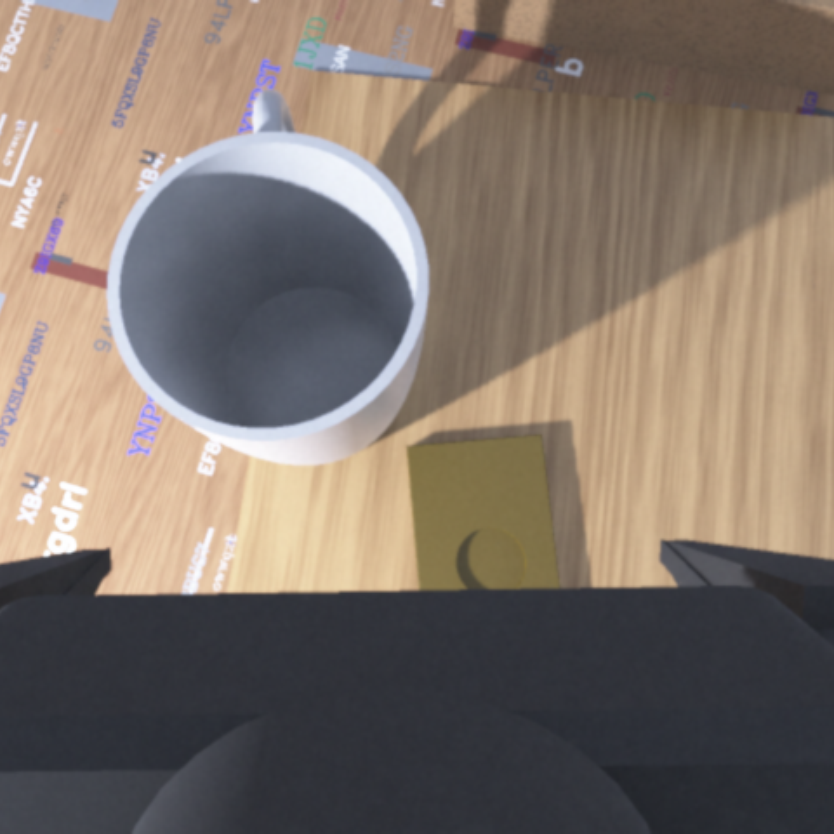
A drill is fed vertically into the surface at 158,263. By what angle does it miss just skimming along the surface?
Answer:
About 1 deg
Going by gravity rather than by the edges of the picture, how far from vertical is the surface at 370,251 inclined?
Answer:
About 3 deg
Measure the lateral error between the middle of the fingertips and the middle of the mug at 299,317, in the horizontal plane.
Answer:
About 0.09 m
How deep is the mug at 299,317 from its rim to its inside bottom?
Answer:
About 0.11 m
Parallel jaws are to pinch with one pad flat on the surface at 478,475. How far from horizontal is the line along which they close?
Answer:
About 90 deg
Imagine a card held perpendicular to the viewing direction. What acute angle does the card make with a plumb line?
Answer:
About 80 deg
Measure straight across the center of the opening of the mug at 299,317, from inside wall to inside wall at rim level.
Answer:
About 0.09 m
